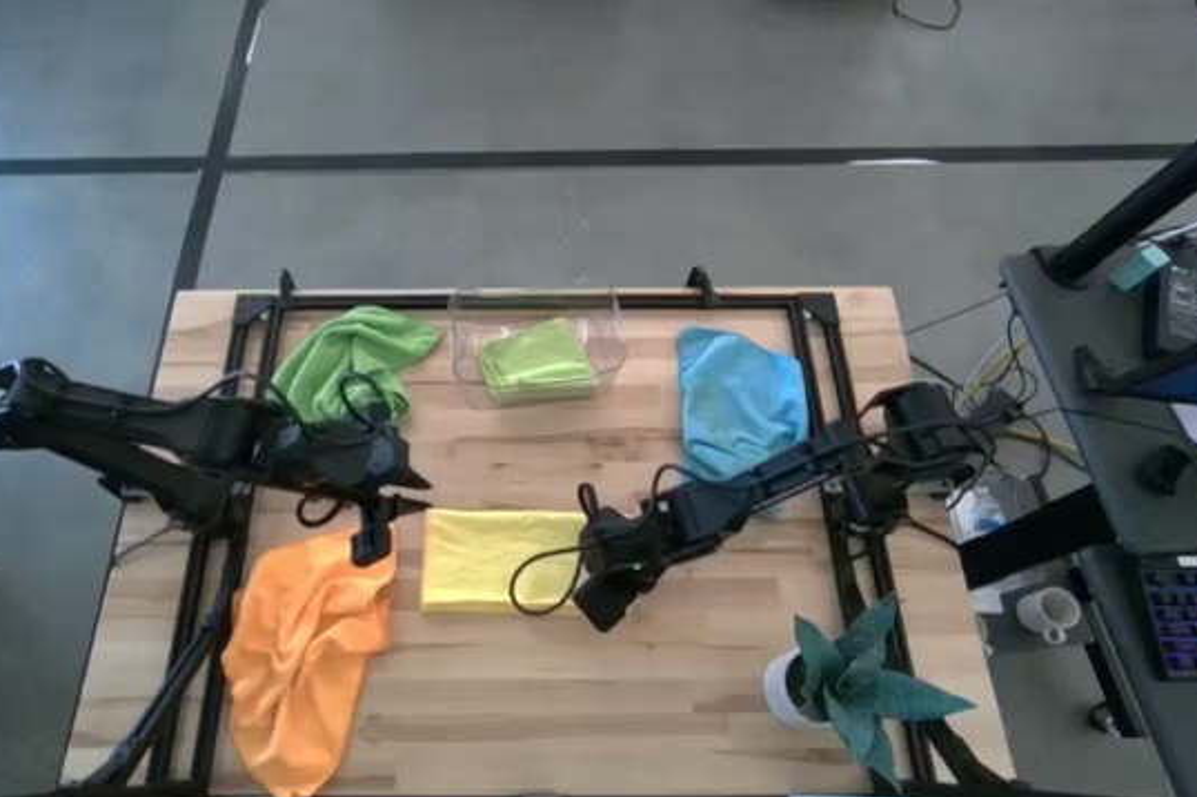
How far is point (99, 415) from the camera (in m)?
0.668
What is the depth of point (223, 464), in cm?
67.1
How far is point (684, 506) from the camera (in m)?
0.789
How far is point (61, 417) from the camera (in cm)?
66.4
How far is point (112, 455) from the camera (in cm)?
81.4
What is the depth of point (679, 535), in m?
0.787
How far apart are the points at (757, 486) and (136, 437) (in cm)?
61.9
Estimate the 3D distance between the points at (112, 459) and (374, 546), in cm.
33.8
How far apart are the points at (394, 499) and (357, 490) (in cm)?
5.2
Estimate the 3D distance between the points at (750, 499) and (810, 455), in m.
0.080
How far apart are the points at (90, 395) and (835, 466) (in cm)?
71.3
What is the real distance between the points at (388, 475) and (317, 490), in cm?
7.8
